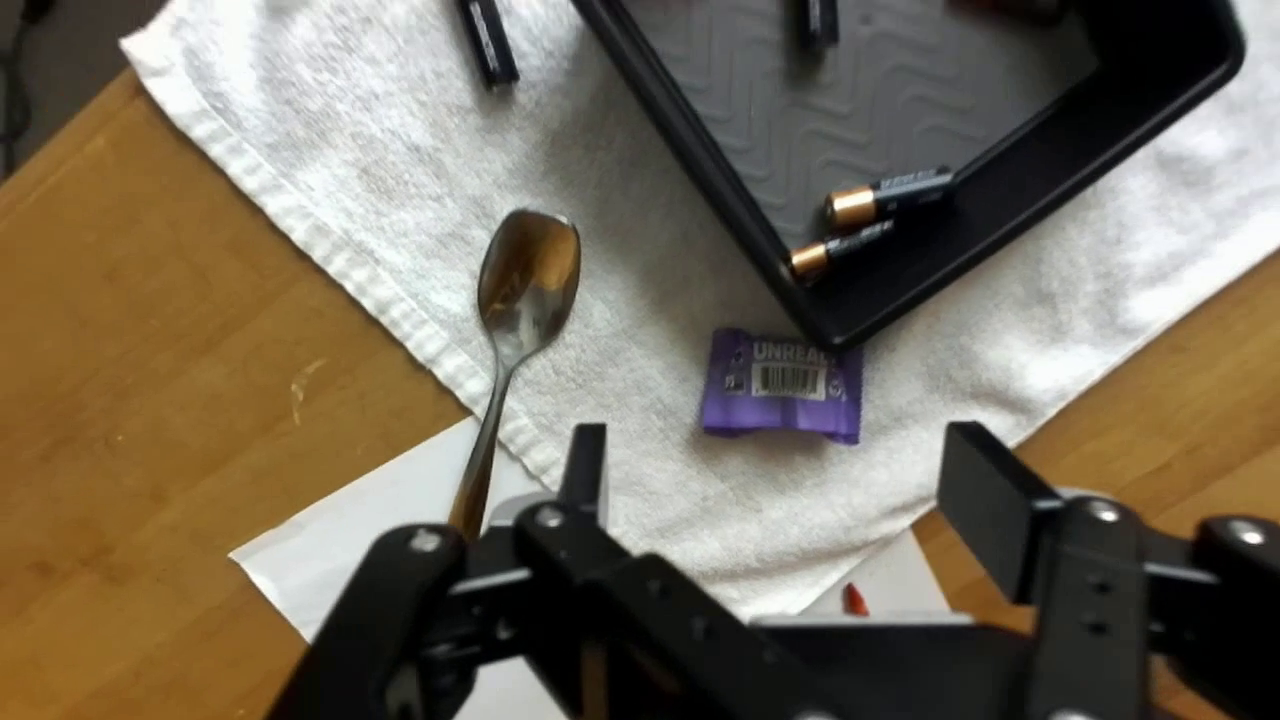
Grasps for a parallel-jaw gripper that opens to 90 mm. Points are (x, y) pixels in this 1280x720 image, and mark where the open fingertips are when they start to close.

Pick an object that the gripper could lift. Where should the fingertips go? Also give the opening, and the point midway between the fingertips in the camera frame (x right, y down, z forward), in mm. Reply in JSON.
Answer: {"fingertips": [[451, 279], [590, 329]], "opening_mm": 60, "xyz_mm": [-50, -25, 303]}

